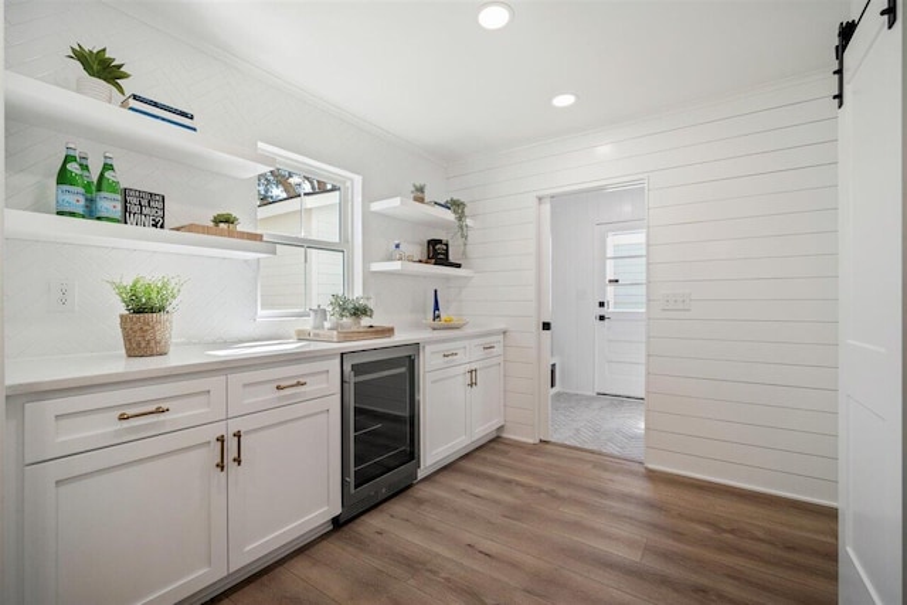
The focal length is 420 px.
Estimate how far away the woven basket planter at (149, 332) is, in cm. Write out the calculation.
Opposite edges: (121, 332), (172, 332)
Actual size ≈ 20.5 cm
Apparent size = 172 - 121 = 51 px
Distance = focal length * actual size / apparent size = 420 * 20.5 / 51 = 168.8 cm
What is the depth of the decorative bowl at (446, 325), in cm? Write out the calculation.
Opposite edges: (425, 325), (467, 323)
Actual size ≈ 34.0 cm
Apparent size = sqrt((467 - 425)^2 + (325 - 323)^2) = 42 px
Distance = focal length * actual size / apparent size = 420 * 34.0 / 42 = 340.0 cm
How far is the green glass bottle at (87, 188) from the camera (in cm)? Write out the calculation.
Opposite edges: (84, 151), (92, 218)
Actual size ≈ 26.6 cm
Apparent size = sqrt((92 - 84)^2 + (218 - 151)^2) = 67 px
Distance = focal length * actual size / apparent size = 420 * 26.6 / 67 = 166.7 cm
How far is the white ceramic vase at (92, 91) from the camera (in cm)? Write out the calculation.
Opposite edges: (76, 82), (113, 95)
Actual size ≈ 15.0 cm
Apparent size = sqrt((113 - 76)^2 + (95 - 82)^2) = 39 px
Distance = focal length * actual size / apparent size = 420 * 15.0 / 39 = 161.5 cm
